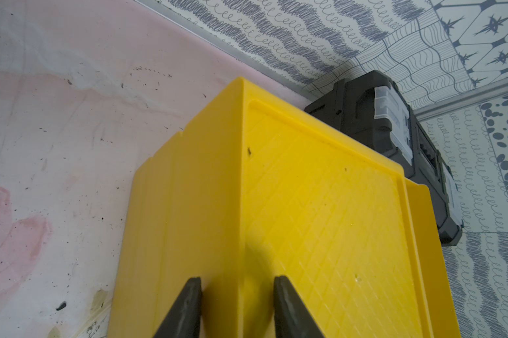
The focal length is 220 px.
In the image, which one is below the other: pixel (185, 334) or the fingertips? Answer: Pixel (185, 334).
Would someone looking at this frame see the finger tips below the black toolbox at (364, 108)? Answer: Yes.
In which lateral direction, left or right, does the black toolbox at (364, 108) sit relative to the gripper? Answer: Right.
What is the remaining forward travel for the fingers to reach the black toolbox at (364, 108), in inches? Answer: 12.9 in.
